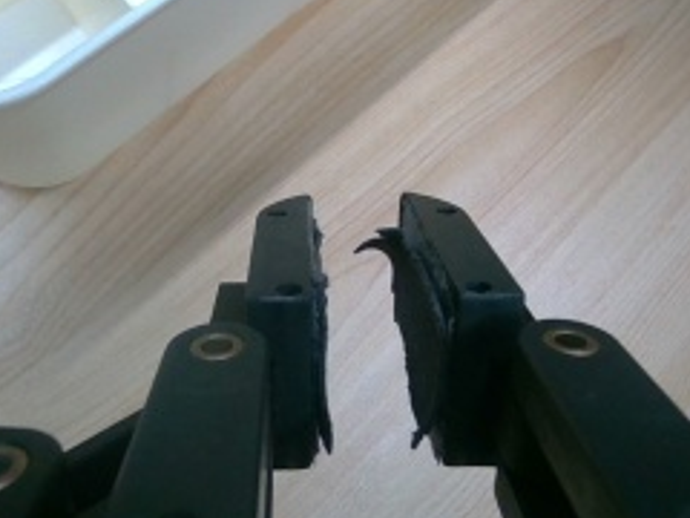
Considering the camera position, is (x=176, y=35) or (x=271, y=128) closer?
(x=176, y=35)

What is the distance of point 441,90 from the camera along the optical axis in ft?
0.782

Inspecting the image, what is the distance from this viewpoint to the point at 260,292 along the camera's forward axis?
0.085 meters

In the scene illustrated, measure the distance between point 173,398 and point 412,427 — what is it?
154 mm

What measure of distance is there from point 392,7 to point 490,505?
0.184 m

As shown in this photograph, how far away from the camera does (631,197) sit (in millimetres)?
253

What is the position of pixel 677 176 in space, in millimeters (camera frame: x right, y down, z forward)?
(136, -33, 261)

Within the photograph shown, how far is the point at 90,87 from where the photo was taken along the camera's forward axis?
0.142 meters

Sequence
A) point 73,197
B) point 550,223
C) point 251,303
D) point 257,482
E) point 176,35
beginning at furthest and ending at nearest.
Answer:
1. point 550,223
2. point 73,197
3. point 176,35
4. point 251,303
5. point 257,482

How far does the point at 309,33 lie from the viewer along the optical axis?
0.228m

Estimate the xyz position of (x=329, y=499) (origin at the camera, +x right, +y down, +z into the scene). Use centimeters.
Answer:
(-0.5, 7.6, 19.8)

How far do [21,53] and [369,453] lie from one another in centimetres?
17.2

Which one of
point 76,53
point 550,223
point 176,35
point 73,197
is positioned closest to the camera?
point 76,53

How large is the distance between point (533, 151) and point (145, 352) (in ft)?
0.528

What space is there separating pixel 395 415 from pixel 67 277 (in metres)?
0.114

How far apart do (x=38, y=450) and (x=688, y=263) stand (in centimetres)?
25.6

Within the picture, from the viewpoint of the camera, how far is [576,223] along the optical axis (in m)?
0.243

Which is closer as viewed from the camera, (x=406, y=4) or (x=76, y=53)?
(x=76, y=53)

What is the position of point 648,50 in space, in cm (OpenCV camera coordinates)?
(12.8, -8.8, 27.0)

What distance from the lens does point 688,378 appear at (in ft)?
0.800

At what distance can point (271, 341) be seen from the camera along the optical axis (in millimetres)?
85

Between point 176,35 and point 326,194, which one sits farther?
point 326,194

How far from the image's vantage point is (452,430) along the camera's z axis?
85mm
